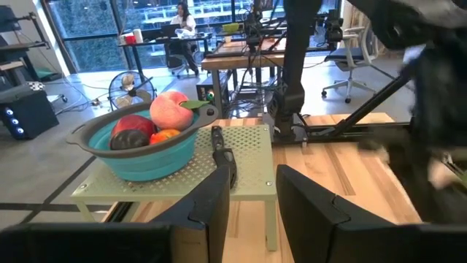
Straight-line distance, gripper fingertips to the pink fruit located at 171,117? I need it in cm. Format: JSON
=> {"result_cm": 30.8}
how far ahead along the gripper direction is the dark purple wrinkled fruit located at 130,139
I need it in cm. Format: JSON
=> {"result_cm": 21.5}
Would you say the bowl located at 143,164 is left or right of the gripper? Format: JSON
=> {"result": "left"}
